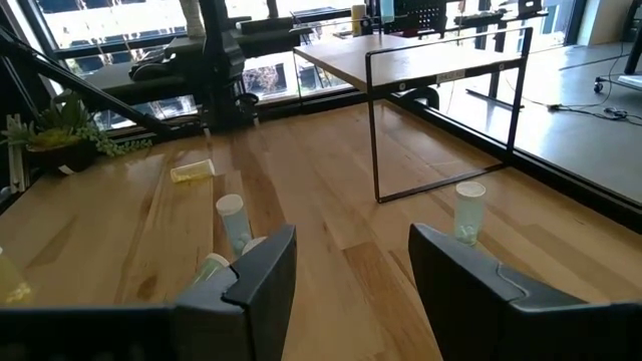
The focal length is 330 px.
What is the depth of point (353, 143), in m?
0.57
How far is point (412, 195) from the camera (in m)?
0.42
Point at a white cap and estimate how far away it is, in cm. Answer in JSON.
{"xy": [231, 202], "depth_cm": 33.4}
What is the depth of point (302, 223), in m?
0.39
